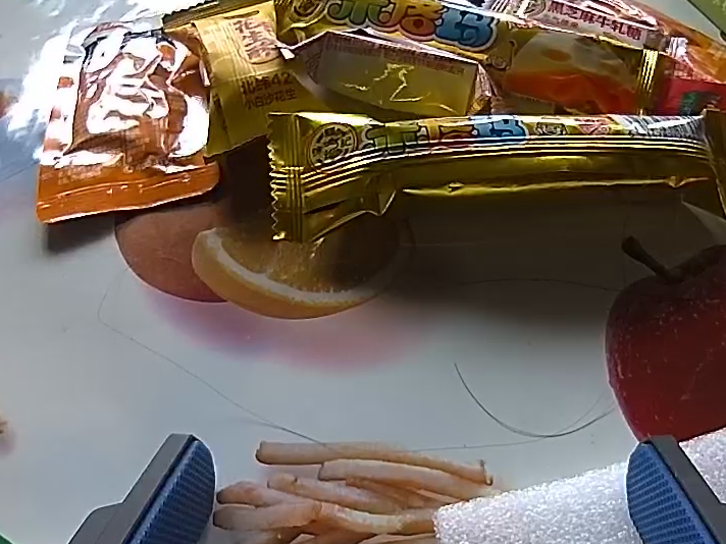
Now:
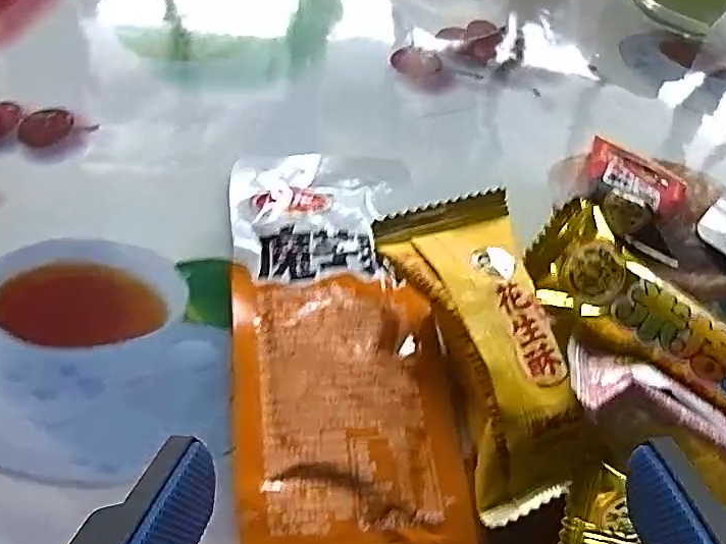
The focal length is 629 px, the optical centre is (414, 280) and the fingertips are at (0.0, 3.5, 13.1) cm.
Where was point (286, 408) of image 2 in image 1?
[82, 117]
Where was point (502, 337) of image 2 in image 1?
[230, 42]
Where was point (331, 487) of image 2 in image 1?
[106, 149]
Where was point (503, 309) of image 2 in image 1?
[236, 31]
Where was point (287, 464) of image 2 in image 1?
[77, 143]
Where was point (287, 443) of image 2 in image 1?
[79, 134]
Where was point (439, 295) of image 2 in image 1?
[196, 39]
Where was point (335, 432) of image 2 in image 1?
[113, 118]
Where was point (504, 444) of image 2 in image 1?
[218, 100]
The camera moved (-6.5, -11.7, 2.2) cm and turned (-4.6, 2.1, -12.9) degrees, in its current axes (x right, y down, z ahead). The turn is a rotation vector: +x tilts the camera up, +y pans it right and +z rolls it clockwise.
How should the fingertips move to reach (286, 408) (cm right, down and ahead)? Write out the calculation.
Same point in image 1: (82, 117)
Lens distortion: too large to triangulate
Estimated depth ≈ 14.0 cm
Right of the camera = (x − centre x) × depth ÷ focal length = (286 − 414) × 14.0 ÷ 629 = -2.8 cm
Down from the camera = (y − centre y) × depth ÷ focal length = (408 − 280) × 14.0 ÷ 629 = 2.8 cm
Offset = (right, down, depth) − fingertips = (-2.8, 2.8, 14.0) − (0.0, 3.5, 13.1) = (-2.8, -0.7, 0.9) cm
Between the fingers? maybe
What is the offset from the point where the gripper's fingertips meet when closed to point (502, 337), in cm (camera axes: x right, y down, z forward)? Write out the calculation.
Same point in image 1: (230, 42)
Lens distortion: too large to triangulate
Estimated depth ≈ 14.6 cm
Right of the camera = (x − centre x) × depth ÷ focal length = (502 − 414) × 14.6 ÷ 629 = 2.0 cm
Down from the camera = (y − centre y) × depth ÷ focal length = (337 − 280) × 14.6 ÷ 629 = 1.3 cm
Offset = (right, down, depth) − fingertips = (2.0, 1.3, 14.6) − (0.0, 3.5, 13.1) = (2.0, -2.2, 1.5) cm
Between the fingers? no
